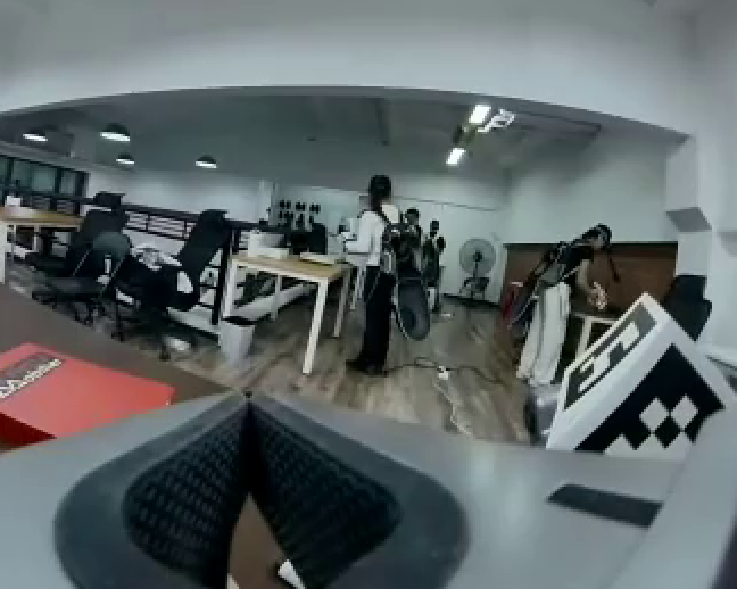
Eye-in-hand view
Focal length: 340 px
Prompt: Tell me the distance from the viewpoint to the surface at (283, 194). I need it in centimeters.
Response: 453.9 centimeters

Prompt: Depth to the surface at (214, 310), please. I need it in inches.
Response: 96.7 inches

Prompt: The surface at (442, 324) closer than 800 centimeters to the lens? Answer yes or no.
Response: yes

